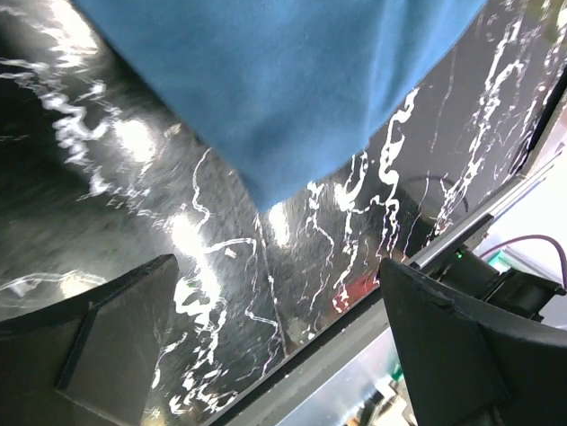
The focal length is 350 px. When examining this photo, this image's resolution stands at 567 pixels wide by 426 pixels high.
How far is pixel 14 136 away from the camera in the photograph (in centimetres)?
11.0

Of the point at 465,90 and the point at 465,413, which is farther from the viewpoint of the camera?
the point at 465,90

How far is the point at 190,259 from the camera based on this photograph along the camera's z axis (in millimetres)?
191

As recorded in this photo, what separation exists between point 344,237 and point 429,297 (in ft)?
0.622

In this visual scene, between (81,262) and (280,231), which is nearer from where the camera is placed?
(81,262)

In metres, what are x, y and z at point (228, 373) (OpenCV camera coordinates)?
(-0.047, 0.138, 0.300)

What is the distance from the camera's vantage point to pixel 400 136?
0.252 metres

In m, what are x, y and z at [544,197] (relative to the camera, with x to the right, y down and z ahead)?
(0.518, -0.031, 0.687)

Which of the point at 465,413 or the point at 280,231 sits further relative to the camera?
the point at 280,231

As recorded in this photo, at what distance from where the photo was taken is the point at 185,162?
0.505 ft

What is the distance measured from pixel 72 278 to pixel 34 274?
15 millimetres

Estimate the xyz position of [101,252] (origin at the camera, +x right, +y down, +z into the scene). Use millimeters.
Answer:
(-80, 17, 153)

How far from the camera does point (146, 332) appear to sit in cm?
11.6

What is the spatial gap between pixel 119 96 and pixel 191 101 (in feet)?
0.089

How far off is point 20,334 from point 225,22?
0.099 meters

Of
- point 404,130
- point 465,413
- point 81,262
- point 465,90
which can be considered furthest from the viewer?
point 465,90

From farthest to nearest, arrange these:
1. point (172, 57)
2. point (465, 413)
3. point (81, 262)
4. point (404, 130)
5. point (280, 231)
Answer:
point (404, 130) → point (280, 231) → point (81, 262) → point (172, 57) → point (465, 413)

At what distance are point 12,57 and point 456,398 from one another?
0.490 ft

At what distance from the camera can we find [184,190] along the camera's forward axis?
16.3 centimetres

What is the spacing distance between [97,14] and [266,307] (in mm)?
224

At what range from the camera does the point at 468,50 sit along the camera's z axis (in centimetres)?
24.4

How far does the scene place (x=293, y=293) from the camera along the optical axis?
0.945 ft

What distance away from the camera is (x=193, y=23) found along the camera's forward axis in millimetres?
106
